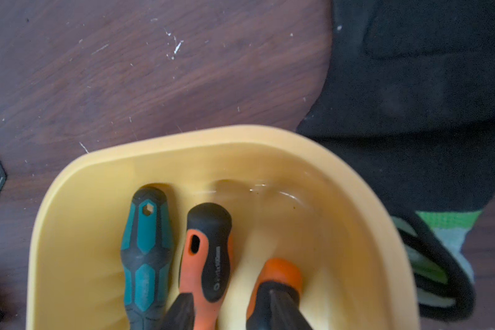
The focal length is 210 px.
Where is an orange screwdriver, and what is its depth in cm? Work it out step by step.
Position in the image: (206, 266)
Endpoints: (179, 284), (226, 290)
Size in the image = √((226 - 179)² + (290 - 284)²) = 47 px
Actual size ≈ 2.7 cm
Distance from the camera = focal length × actual size / size in the image = 210 × 2.7 / 47 = 12.1 cm
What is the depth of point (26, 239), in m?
0.233
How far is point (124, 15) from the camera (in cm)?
19.7
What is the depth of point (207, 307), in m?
0.113
